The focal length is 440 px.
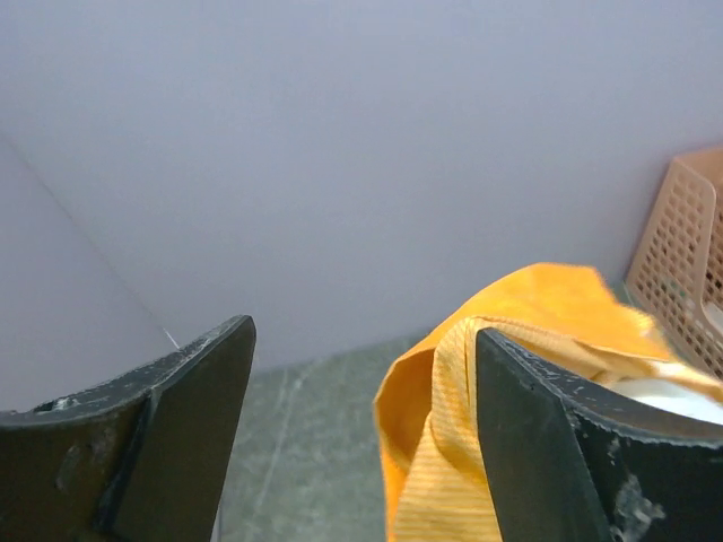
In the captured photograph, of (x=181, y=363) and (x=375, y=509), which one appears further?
(x=375, y=509)

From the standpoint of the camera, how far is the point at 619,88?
55.6 cm

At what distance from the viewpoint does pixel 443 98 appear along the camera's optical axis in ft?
1.716

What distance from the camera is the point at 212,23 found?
16.61 inches

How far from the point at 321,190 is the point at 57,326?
1.107 feet

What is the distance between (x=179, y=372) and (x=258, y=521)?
0.652 m

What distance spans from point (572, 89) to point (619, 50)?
64 mm

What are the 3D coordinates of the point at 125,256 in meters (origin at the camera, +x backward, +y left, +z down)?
(-0.590, 0.314, -0.023)

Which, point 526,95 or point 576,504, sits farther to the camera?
point 526,95

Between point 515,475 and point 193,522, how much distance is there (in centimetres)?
7.6

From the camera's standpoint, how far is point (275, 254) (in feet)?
2.097

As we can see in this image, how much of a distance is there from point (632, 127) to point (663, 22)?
0.132m

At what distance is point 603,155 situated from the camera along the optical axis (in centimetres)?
62.5

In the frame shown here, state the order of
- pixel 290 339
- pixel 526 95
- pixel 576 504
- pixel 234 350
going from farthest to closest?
pixel 290 339
pixel 526 95
pixel 234 350
pixel 576 504

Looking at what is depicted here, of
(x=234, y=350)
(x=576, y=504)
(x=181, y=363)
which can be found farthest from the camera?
(x=234, y=350)

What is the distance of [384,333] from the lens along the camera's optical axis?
32.02 inches

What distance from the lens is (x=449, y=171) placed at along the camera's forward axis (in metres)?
0.596

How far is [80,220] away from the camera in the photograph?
21.19 inches

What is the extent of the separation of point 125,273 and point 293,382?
33.9 cm

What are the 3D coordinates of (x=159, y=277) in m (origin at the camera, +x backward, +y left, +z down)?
(-0.626, 0.285, 0.004)

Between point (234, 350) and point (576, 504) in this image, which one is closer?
point (576, 504)

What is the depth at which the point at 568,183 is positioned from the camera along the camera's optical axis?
65.0cm

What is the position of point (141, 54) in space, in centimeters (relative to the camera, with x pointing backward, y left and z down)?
(-42.7, 21.3, -21.4)
